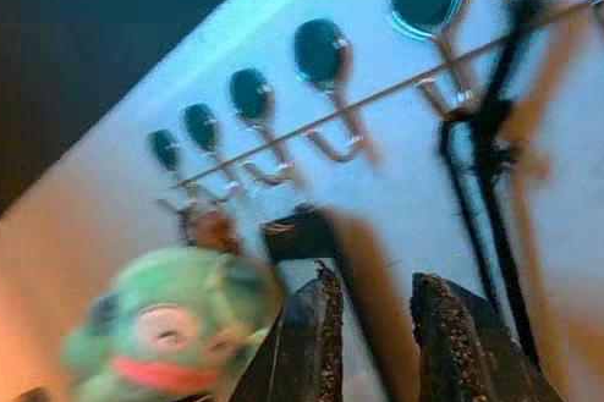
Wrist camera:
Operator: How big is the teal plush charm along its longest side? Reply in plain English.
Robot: The estimate for the length of the teal plush charm is 9.0cm.
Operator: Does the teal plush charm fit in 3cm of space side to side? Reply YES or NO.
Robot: NO
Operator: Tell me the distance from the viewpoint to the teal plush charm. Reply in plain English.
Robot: In camera coordinates, the teal plush charm has a depth of 19.3cm.
